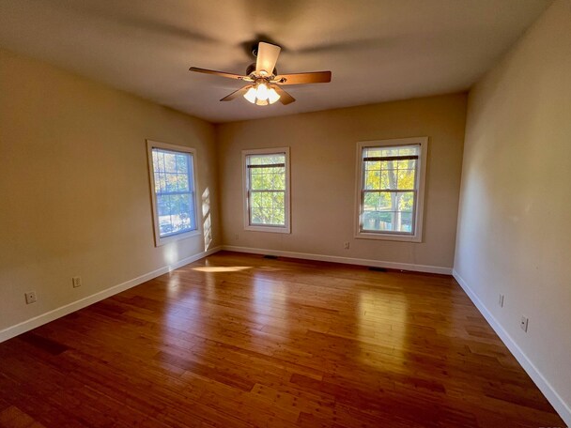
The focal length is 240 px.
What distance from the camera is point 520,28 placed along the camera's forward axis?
6.50 ft

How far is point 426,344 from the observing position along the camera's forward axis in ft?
6.86

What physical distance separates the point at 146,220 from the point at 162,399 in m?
2.61

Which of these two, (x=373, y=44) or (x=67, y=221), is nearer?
(x=373, y=44)

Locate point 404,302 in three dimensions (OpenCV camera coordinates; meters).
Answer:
(1.39, 1.04, 2.84)

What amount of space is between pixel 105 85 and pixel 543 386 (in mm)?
4922

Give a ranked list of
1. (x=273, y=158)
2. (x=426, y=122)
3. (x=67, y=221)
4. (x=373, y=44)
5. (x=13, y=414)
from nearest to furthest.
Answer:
(x=13, y=414), (x=373, y=44), (x=67, y=221), (x=426, y=122), (x=273, y=158)

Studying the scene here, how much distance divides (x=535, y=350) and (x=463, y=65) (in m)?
2.68

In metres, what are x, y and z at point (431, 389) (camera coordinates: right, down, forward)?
(0.99, 1.19, 1.63)

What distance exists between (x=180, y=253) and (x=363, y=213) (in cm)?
324

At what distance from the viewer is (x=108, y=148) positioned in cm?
301

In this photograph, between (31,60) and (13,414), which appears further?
(31,60)

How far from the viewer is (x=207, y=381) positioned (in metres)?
1.71

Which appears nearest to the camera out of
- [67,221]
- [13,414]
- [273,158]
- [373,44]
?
[13,414]

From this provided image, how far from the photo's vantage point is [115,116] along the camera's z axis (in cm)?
308

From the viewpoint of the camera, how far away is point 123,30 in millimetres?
1951

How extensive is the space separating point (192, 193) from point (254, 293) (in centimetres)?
231

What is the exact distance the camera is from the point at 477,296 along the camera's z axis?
2.75 m

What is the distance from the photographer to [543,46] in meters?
1.79

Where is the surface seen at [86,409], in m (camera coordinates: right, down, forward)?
(-1.26, 1.24, 1.50)

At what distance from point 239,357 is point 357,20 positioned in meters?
2.80

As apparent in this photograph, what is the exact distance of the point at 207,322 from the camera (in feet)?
8.07

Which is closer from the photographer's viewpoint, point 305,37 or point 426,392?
point 426,392
